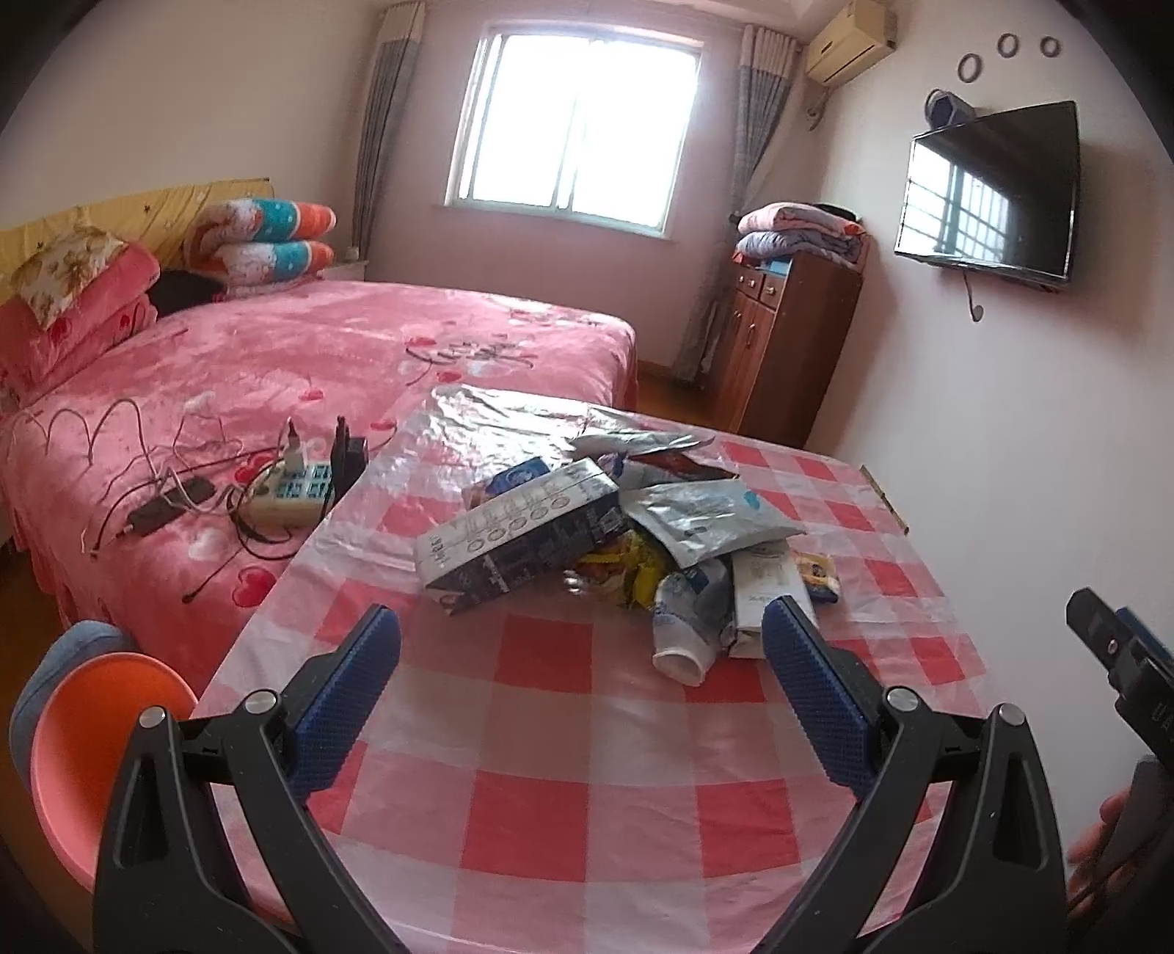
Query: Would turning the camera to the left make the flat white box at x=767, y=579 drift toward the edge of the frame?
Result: yes
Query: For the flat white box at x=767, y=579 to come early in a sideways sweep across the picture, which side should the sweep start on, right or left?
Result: right
